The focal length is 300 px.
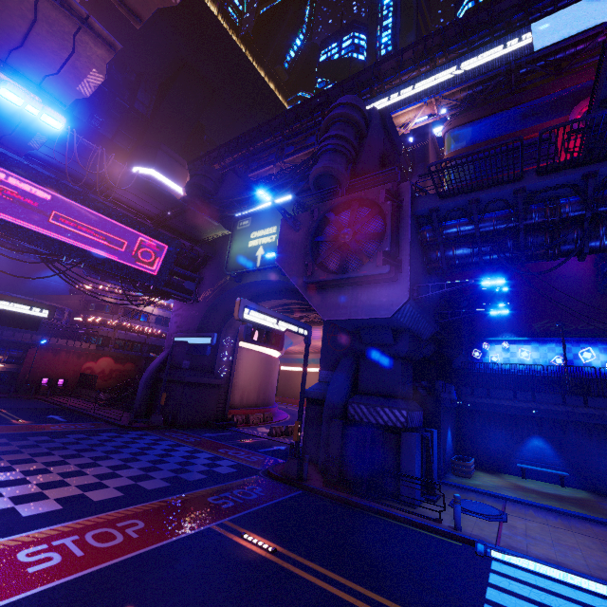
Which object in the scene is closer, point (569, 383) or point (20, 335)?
point (569, 383)

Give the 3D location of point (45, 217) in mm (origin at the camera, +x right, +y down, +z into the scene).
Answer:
(-16001, -5334, 18859)

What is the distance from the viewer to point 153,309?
158ft

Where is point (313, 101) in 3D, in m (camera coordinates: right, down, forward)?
(1.54, -31.11, 46.84)

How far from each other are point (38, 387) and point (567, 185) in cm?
4986

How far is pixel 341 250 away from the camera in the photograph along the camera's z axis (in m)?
13.7

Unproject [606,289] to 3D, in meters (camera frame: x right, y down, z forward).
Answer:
(24.43, -1.11, 24.47)

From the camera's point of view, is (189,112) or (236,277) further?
(189,112)

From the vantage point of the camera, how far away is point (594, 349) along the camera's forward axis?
76.7 feet

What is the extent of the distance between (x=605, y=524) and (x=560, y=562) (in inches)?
242

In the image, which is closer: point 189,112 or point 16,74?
point 16,74

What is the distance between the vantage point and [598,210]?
1086 cm

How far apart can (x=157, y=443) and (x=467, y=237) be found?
20.8 m

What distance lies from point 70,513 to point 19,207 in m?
17.8

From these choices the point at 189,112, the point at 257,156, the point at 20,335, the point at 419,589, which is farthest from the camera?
the point at 189,112

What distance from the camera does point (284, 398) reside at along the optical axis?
233 ft

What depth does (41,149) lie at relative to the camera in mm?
17500

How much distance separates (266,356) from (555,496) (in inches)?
1103

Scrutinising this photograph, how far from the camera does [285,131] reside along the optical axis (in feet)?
169

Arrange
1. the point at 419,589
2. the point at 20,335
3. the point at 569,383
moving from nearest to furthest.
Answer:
1. the point at 419,589
2. the point at 569,383
3. the point at 20,335

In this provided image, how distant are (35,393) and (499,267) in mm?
47762

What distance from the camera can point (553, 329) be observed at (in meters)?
25.7

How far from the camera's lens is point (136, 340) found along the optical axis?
45625 mm
